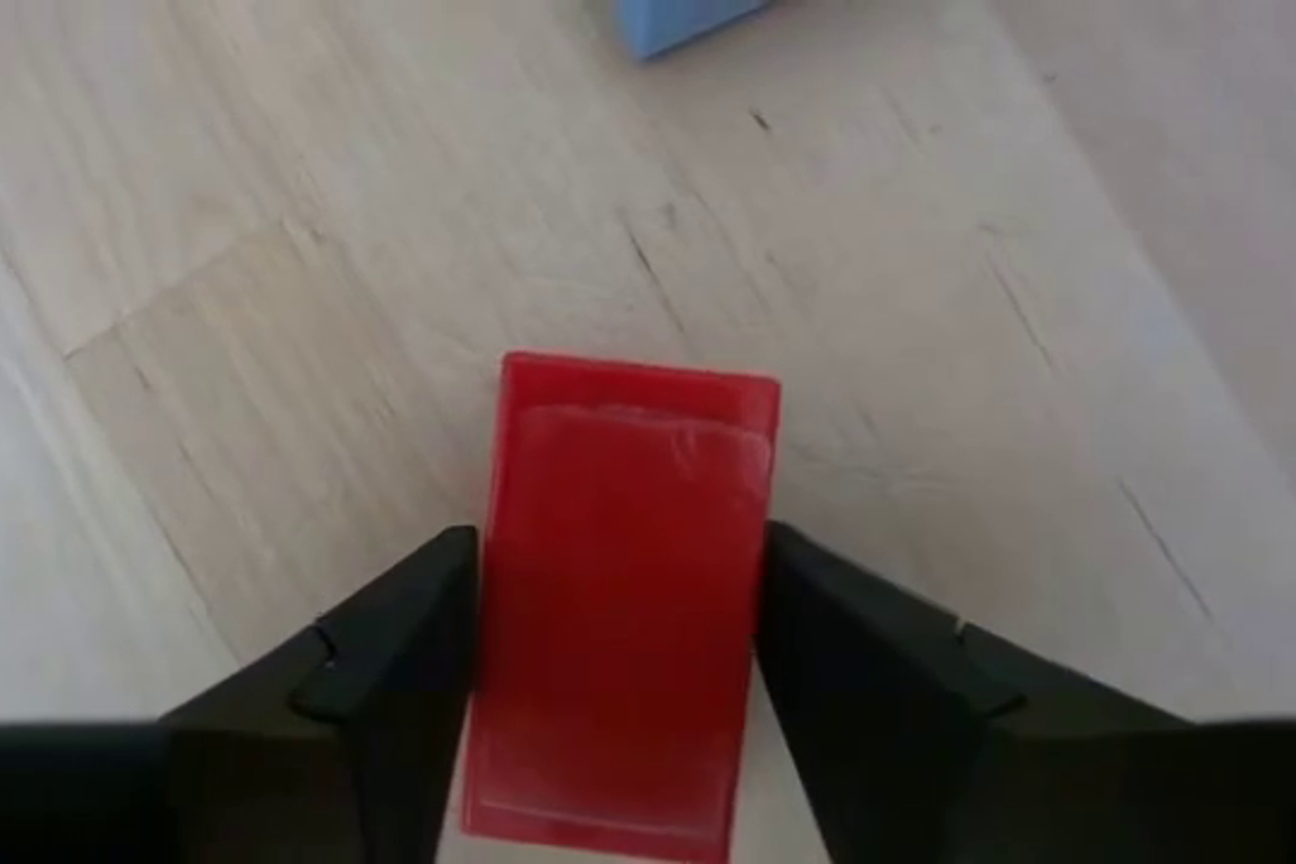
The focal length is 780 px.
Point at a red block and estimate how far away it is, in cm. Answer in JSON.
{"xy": [625, 543], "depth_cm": 9.0}
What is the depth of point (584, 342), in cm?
10.6
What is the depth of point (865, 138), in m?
0.102
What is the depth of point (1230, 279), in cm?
9.8
